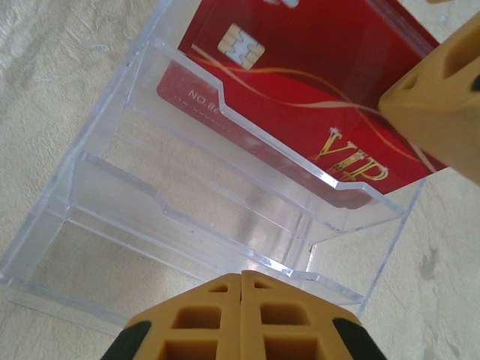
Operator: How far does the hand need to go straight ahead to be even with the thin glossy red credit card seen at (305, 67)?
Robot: Roughly 1.4 cm.
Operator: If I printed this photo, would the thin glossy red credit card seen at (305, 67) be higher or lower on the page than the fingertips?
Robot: The thin glossy red credit card seen at (305, 67) is higher in the photo.
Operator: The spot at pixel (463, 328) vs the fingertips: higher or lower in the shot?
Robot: The spot at pixel (463, 328) is lower in the shot.
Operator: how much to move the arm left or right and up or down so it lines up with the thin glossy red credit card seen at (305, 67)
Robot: 1.7 cm right and 6.4 cm up in the tool frame.
